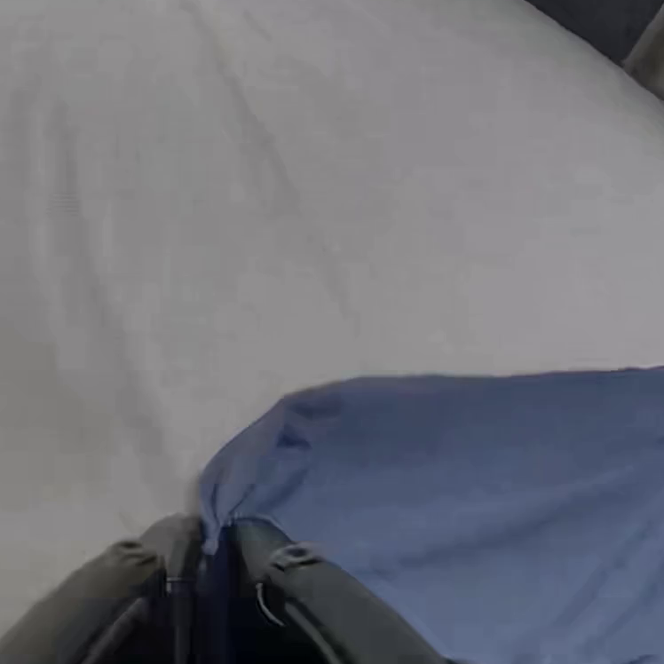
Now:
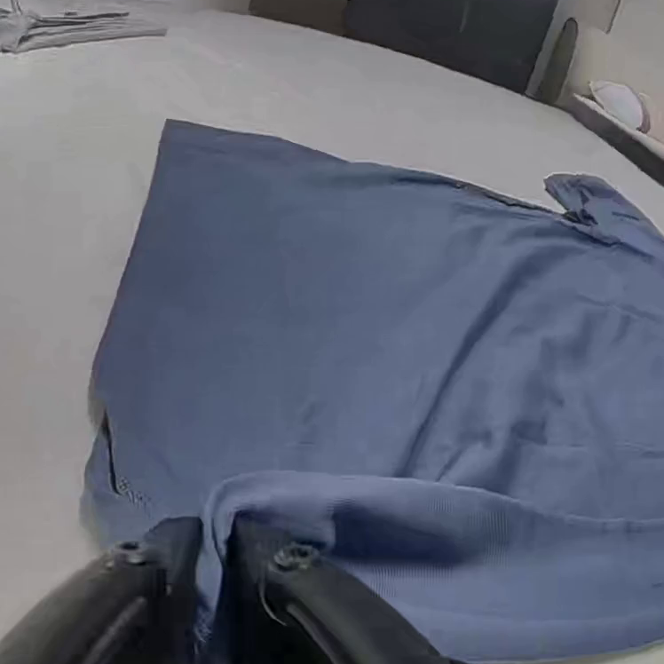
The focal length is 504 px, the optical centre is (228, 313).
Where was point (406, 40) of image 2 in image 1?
out of view
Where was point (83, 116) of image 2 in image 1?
[39, 28]
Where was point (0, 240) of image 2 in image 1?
out of view
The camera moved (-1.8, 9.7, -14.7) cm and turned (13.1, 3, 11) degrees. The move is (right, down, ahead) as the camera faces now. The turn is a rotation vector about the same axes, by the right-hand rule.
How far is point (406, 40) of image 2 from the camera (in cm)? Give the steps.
Same point in image 1: out of view, so can't triangulate
Depth by eye: about 254.4 cm
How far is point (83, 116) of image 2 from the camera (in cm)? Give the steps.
Same point in image 1: (39, 28)
Lens distortion: too large to triangulate
Depth by eye: about 42.4 cm
